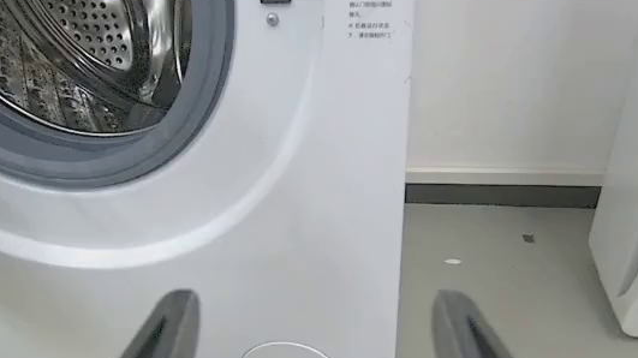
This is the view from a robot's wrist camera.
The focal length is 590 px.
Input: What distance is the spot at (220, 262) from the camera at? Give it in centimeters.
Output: 54.9 centimeters
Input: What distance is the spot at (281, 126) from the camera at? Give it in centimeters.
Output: 49.4 centimeters
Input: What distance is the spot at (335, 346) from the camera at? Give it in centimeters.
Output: 58.7 centimeters
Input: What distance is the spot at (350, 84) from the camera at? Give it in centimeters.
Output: 45.1 centimeters
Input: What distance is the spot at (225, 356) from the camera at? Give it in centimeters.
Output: 61.3 centimeters
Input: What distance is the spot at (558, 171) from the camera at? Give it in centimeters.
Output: 101.3 centimeters
